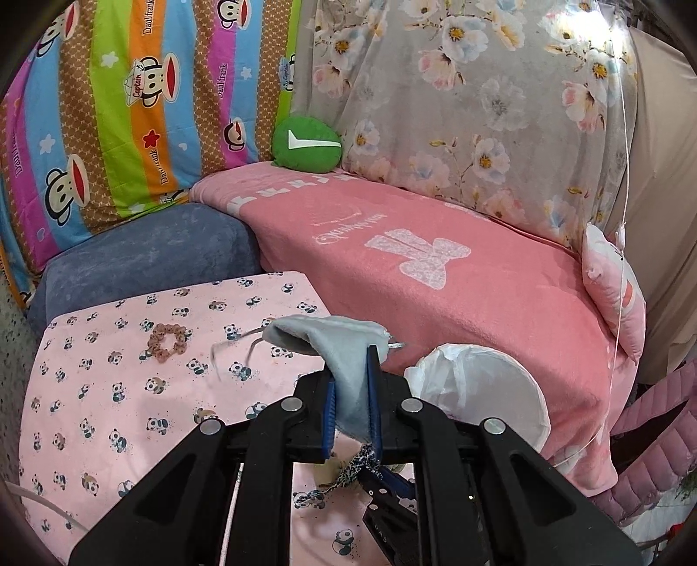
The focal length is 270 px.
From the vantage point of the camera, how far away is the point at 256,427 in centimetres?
6.6

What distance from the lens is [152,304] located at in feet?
1.349

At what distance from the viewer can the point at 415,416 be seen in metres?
0.072

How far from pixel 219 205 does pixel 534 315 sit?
976 mm

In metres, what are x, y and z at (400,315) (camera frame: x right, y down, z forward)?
(0.092, 0.060, 0.526)

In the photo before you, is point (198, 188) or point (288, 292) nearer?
point (288, 292)

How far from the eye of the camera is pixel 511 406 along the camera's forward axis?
40.0cm

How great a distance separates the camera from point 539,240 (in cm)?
83.3

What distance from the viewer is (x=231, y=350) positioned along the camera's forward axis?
1.221 ft

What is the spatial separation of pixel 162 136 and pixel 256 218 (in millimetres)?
498

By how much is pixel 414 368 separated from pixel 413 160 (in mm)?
928

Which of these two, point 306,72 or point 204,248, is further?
point 306,72

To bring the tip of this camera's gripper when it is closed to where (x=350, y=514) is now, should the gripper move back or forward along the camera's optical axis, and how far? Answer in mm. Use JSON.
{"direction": "forward", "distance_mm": 78}

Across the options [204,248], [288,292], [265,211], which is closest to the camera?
[288,292]

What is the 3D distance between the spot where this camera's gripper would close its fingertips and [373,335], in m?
0.014

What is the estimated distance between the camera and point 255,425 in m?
0.067

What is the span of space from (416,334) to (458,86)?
0.903m

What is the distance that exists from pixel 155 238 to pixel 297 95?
0.941m

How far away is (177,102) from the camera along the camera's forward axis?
0.606m

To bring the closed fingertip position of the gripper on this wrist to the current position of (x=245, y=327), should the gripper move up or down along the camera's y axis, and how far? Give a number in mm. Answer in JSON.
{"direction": "down", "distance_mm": 35}

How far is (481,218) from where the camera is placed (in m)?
0.917

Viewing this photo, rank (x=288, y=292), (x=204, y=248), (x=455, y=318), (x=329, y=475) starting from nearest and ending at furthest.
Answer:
(x=329, y=475) → (x=455, y=318) → (x=288, y=292) → (x=204, y=248)

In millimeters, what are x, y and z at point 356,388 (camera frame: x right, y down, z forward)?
(1, 43, 107)

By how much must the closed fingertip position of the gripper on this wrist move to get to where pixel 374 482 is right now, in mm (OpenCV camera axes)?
(19, 147, 68)

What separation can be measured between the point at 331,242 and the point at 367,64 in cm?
89.6

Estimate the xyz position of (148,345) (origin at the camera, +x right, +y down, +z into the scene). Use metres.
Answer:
(-0.332, 0.097, 0.329)

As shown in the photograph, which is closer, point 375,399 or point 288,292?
point 375,399
